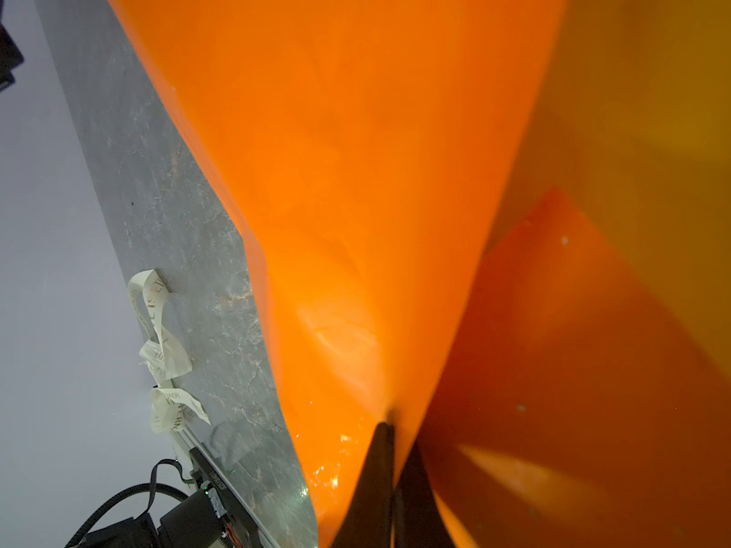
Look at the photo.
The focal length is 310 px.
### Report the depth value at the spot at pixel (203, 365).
Its depth is about 33.7 cm.

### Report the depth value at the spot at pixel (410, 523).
Its depth is about 5.9 cm.

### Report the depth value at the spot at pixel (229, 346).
Its depth is about 25.8 cm.

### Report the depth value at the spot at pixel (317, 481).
Its depth is about 16.2 cm.

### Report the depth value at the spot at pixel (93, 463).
Its depth is about 62.0 cm.

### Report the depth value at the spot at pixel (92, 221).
Its depth is about 56.0 cm.

